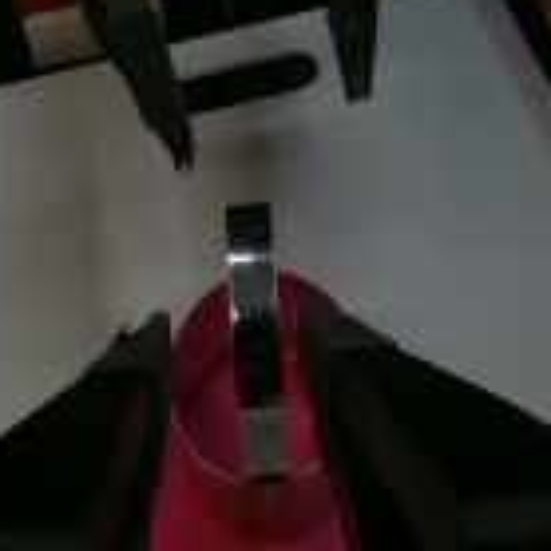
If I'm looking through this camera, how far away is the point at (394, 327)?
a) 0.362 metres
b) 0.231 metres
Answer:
b
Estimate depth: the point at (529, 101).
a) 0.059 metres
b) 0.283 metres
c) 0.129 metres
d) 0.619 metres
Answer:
b
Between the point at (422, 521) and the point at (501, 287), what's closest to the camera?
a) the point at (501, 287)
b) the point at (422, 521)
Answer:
b
